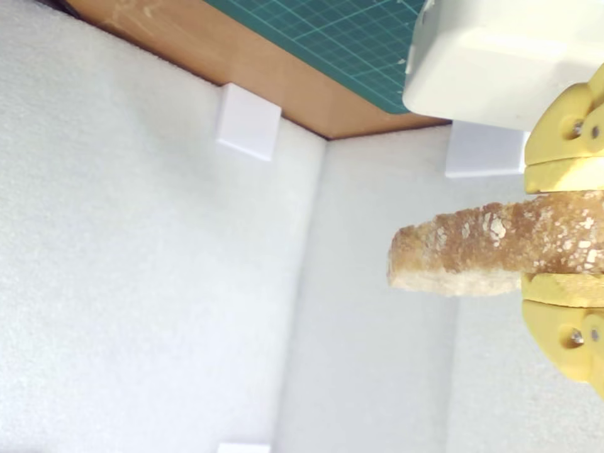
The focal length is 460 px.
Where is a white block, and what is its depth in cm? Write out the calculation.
Pixel: (250, 114)
Edges: (240, 151), (254, 94)
Size in pixels = √((254 - 240)² + (151 - 94)²) = 59 px
True size ≈ 7.4 cm
Depth = focal length × true size / size in pixels = 460 × 7.4 / 59 = 57.7 cm
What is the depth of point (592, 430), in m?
0.37
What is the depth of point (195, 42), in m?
0.48
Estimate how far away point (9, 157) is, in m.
0.45
